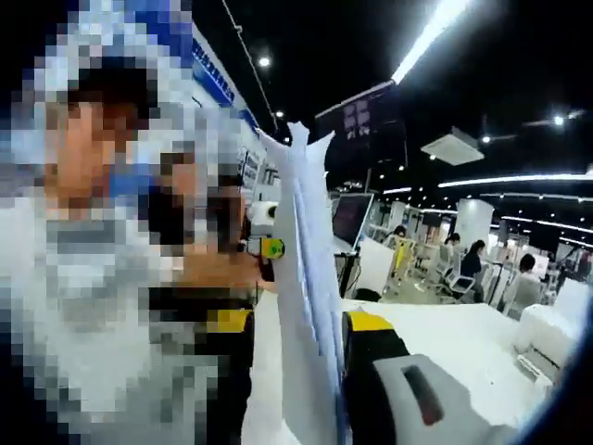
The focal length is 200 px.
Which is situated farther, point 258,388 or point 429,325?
point 429,325

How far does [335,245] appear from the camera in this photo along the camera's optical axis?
83.9cm

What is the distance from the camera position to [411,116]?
7.972 ft

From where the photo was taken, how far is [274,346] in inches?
13.67

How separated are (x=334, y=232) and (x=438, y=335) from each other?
707 millimetres

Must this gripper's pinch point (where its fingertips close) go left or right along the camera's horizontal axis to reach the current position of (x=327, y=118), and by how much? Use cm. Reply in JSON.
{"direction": "right", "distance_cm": 15.4}

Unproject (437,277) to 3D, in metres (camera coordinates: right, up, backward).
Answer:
(2.988, -1.118, -3.250)

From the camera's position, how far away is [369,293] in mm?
2017

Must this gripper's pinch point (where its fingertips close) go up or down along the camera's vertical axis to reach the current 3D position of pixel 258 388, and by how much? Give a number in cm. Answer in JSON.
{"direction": "down", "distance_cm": 20.6}

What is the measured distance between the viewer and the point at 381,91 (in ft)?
1.982

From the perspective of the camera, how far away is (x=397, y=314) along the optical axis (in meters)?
0.557

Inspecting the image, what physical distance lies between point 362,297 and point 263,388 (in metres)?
2.046

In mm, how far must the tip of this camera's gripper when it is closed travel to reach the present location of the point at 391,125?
752

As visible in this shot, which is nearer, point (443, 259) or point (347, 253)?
point (347, 253)

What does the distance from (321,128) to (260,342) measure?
105.4cm

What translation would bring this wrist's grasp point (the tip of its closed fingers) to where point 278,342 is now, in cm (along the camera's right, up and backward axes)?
(-5.2, -19.6, -23.4)

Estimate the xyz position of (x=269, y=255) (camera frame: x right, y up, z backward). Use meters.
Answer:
(-0.036, -0.039, -0.245)

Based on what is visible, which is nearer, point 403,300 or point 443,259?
point 403,300

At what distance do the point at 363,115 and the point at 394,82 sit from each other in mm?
220

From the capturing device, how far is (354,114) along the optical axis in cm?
77.3

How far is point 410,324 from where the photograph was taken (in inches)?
19.28

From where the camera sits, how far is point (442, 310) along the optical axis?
598 millimetres

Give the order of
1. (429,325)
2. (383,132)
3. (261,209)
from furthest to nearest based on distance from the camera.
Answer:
(383,132), (429,325), (261,209)

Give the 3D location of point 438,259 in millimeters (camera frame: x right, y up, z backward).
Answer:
(2946, -709, -3240)

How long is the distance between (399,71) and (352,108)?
4.617 feet

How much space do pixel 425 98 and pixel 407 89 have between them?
318 mm

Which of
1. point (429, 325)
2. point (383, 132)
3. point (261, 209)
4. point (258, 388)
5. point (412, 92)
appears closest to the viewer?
point (258, 388)
